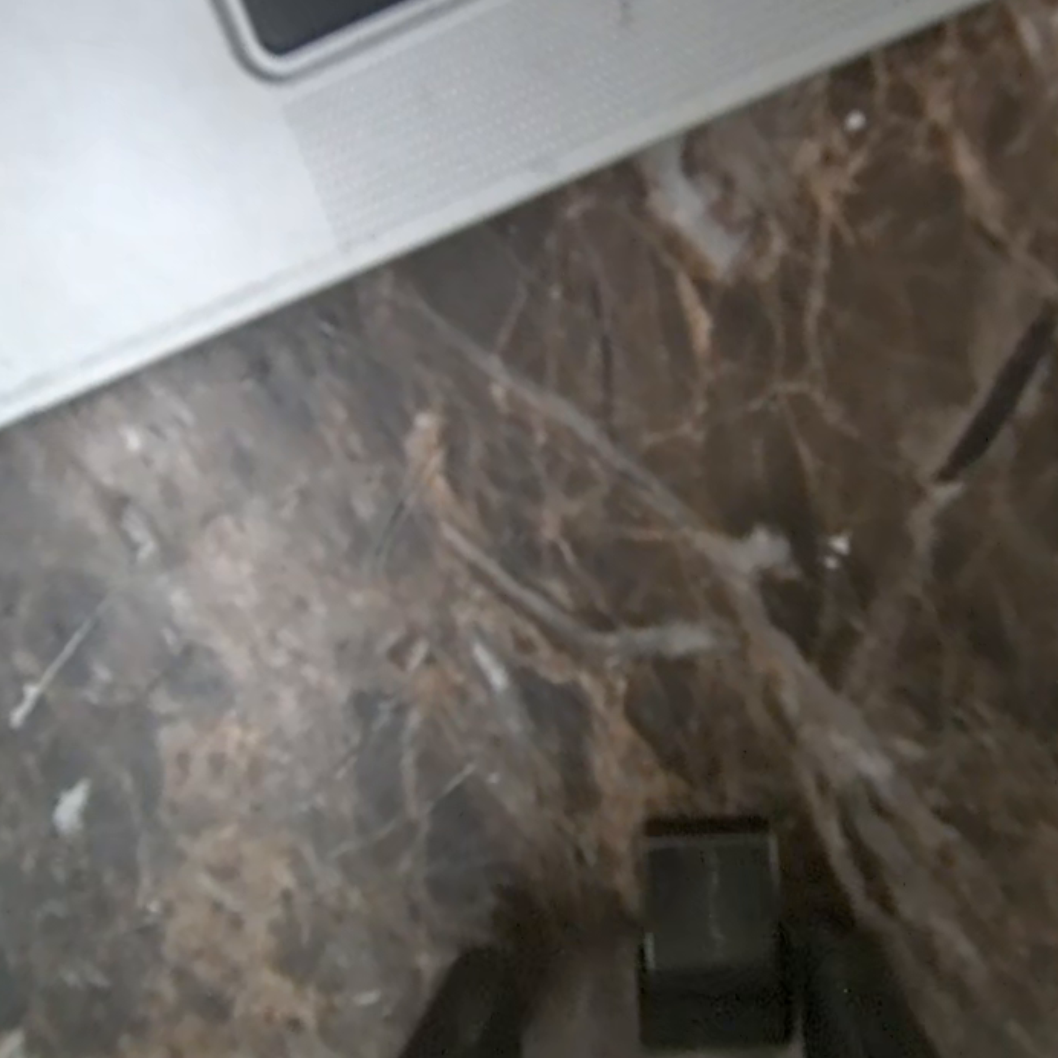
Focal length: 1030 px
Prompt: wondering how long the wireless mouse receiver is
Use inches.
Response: 0.8 in

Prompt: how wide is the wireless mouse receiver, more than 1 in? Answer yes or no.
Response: No

